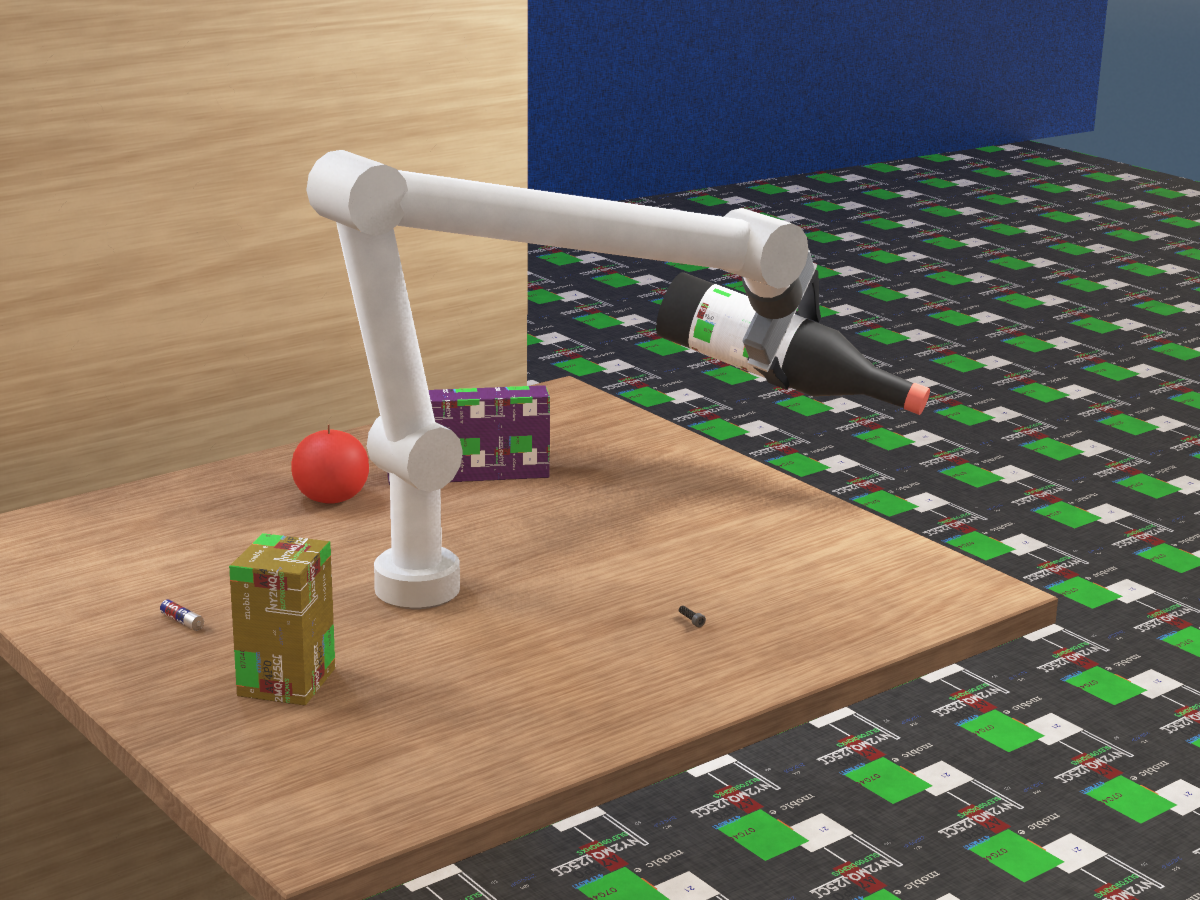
| Distance (the bolt at (693, 616), the box at (282, 618)) | 0.40 m |
| lens-to-bolt at (693, 616) distance | 1.87 m |
| distance the bottle at (798, 353) to the battery at (182, 615) | 0.71 m |
| viewer distance to the battery at (182, 615) | 1.85 m |
| spatial distance the point at (669, 246) to the point at (291, 681) | 0.52 m |
| the bottle at (798, 353) z-depth | 2.14 m |
